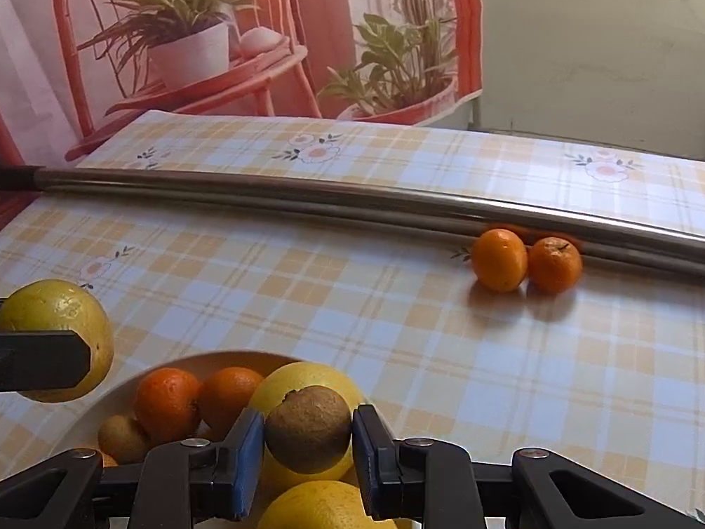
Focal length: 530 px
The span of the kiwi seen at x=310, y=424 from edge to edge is 0.02 m.
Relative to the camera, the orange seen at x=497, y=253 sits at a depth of 0.30 m.
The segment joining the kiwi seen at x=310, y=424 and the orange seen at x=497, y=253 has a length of 0.22 m.
